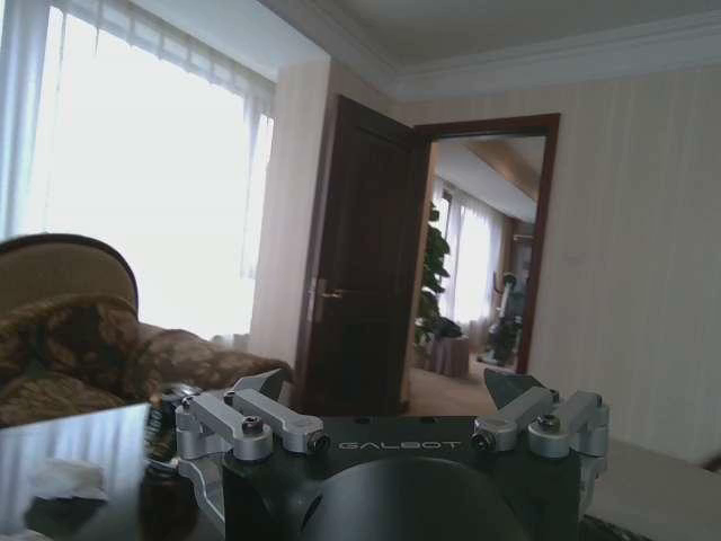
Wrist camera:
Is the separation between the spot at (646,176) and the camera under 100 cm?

no

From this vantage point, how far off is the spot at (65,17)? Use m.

Relative to the camera, the spot at (65,17) sits at a depth of 2.048 m.

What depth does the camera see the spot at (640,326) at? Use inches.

In this image, the depth of the spot at (640,326) is roughly 86.0 in.

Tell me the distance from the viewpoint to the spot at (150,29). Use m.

From where the picture was taken, the spot at (150,29) is about 2.355 m away.

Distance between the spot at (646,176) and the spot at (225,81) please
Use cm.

Taking depth into account, the spot at (646,176) and the spot at (225,81) are 242.7 cm apart.

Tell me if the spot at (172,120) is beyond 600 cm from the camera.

no

